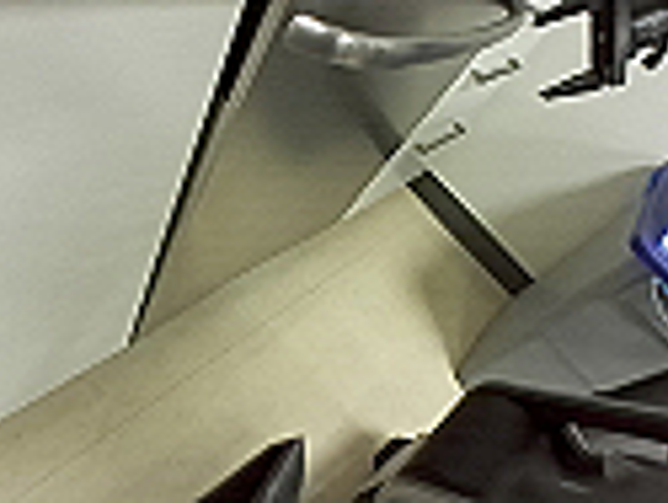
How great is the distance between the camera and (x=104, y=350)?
0.870 metres

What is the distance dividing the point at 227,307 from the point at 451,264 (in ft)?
2.665

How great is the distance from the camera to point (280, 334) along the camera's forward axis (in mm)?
1184

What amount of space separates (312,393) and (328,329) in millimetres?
181

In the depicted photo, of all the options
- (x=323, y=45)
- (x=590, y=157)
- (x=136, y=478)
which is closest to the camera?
(x=323, y=45)

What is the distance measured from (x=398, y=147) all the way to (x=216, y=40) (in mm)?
742

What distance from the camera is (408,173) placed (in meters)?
1.545

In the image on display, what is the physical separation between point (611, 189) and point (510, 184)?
0.298 meters

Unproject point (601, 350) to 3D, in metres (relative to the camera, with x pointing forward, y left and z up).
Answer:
(0.996, -0.570, -0.211)

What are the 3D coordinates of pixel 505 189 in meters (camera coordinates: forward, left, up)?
(1.541, -0.557, 0.200)

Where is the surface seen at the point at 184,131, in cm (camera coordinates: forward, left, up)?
(48.4, 14.5, 11.7)

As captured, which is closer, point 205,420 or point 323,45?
point 323,45

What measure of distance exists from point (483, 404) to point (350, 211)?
0.918 metres

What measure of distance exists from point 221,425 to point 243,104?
28.72 inches

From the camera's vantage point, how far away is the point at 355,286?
1383 millimetres

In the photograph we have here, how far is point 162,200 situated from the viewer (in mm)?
581

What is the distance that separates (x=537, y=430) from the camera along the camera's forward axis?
0.458 metres

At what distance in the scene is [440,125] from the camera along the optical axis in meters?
1.245

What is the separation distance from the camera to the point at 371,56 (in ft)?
1.582

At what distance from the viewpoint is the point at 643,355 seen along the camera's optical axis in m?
0.932

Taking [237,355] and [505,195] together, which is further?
[505,195]

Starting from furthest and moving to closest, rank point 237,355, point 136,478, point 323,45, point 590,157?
point 590,157 > point 237,355 > point 136,478 > point 323,45

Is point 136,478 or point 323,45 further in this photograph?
point 136,478
